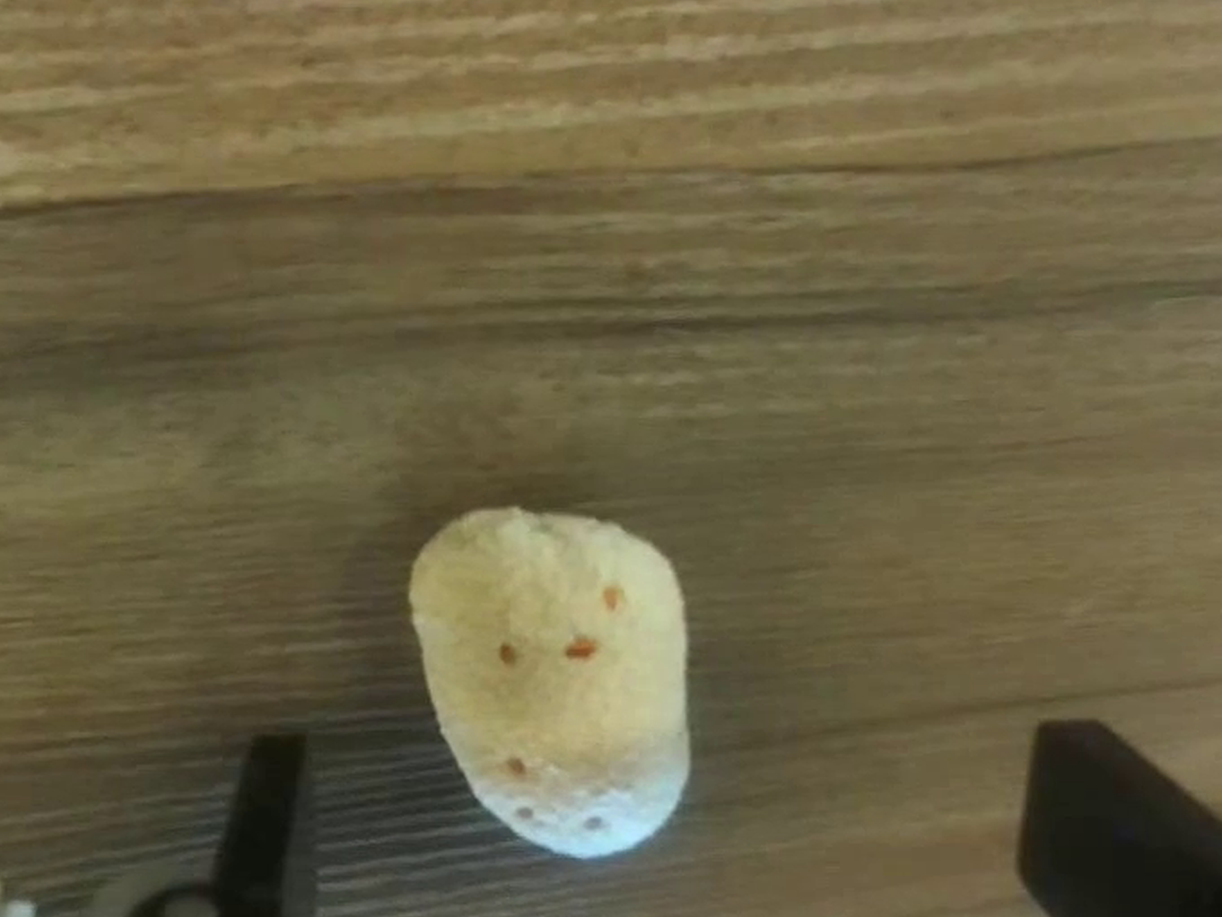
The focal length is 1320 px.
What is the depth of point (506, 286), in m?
0.179
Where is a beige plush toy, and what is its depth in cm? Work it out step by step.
Location: (544, 589)
Edges: (538, 515), (571, 855)
Span in pixels = √((571 − 538)² + (855 − 515)²) = 342 px
Actual span ≈ 5.0 cm
Distance from the camera = focal length × actual span / span in pixels = 1320 × 5.0 / 342 = 19.3 cm
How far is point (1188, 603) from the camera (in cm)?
23.1
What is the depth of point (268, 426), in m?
0.184
